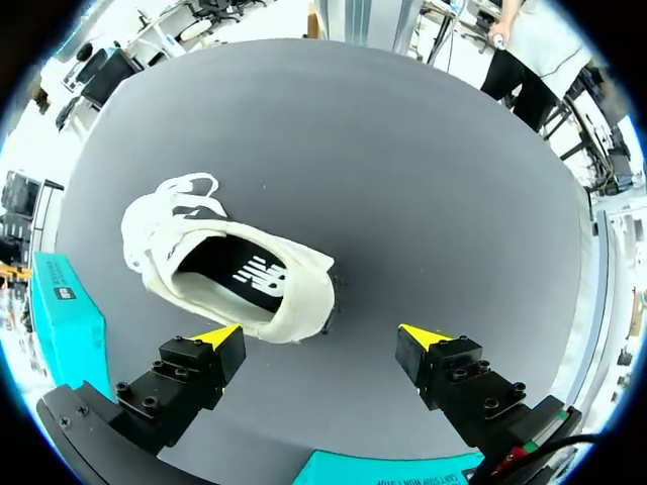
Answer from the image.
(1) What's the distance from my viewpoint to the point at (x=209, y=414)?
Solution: 0.200 m.
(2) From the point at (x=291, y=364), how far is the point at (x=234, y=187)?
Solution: 0.217 m.
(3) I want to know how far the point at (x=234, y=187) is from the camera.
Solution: 0.238 m.
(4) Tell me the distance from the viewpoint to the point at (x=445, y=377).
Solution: 0.057 m.
